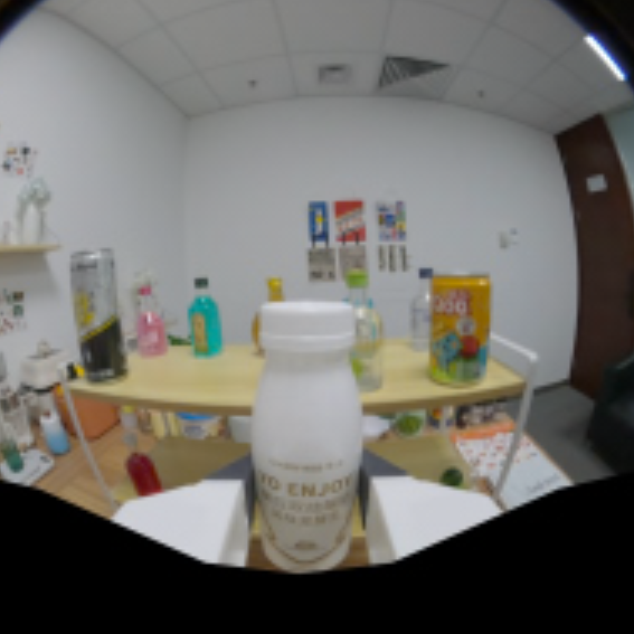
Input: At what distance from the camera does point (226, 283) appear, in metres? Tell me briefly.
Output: From where the picture was taken, point (226, 283) is about 2.076 m away.
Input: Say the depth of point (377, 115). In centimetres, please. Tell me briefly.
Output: Looking through the camera, point (377, 115) is about 183.7 cm away.
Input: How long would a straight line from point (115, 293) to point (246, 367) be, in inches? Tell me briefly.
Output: A straight line from point (115, 293) to point (246, 367) would be 6.6 in long.
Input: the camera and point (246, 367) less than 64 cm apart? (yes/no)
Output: yes
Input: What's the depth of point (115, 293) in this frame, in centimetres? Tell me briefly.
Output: Along the camera's viewing axis, point (115, 293) is 25.9 cm out.
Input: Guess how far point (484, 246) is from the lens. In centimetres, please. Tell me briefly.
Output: Looking through the camera, point (484, 246) is about 196.1 cm away.
